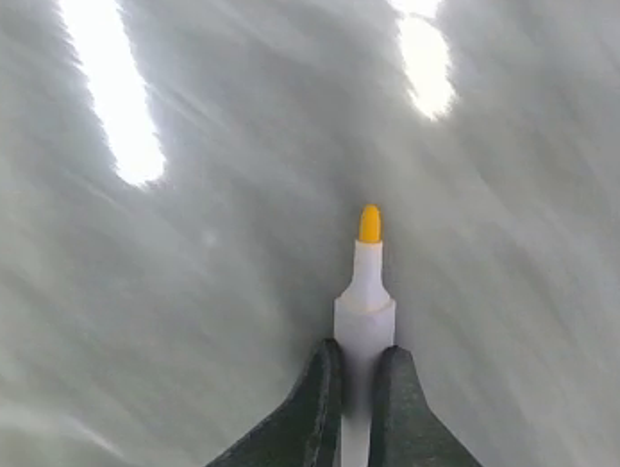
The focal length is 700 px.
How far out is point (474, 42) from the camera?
0.140 m

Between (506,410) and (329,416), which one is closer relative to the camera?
(329,416)

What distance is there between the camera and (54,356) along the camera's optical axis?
154 millimetres

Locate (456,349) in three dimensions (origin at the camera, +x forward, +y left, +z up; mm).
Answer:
(155, -33, -26)

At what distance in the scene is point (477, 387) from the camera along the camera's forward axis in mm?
157

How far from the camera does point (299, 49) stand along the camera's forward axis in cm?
14.0

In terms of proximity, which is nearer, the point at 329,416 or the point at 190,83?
the point at 329,416

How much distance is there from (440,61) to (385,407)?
72 millimetres

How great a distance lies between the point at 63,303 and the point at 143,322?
0.017 meters

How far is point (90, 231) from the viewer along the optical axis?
0.486 feet

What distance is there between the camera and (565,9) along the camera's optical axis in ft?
0.454

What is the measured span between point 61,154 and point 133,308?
3.4 cm

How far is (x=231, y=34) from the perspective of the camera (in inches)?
5.49

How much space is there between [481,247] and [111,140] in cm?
7.8

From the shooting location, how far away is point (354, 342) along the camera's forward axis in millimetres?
143

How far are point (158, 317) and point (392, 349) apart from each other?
5.1cm

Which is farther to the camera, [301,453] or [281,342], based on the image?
[281,342]

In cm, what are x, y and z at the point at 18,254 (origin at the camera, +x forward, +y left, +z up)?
(14.9, 5.8, -0.5)

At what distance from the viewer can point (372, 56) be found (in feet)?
0.460

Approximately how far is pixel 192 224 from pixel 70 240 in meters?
0.024

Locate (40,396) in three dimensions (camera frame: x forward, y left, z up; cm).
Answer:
(15.7, 5.8, -3.5)
